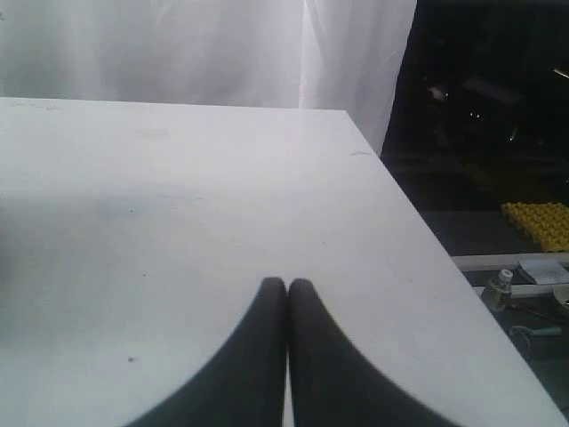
the depth at point (200, 113) (inches)? Leave out the unit.
25.4
Which object has the greater depth, point (539, 207) or point (342, 358)?
point (539, 207)
From point (200, 113), how far is point (342, 358) (inches)? Leave out the unit.
23.7
What's the spatial distance between point (417, 242) and point (505, 108) (inches)? Leave out the unit.
67.4
